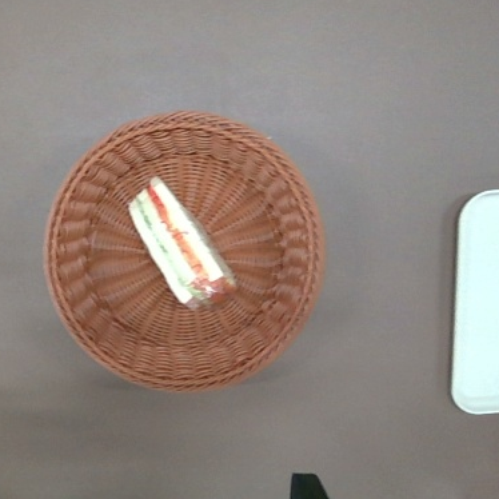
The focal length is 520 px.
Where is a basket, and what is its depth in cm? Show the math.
Pixel: (92, 310)
Edges: (184, 112), (184, 390)
Size in the image = 390 − 112 = 278 px
Actual size ≈ 29.1 cm
Depth = focal length × actual size ÷ size in the image = 520 × 29.1 ÷ 278 = 54.4 cm
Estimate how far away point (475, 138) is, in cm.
56.6
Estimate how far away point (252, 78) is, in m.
0.56
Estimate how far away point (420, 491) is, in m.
0.66
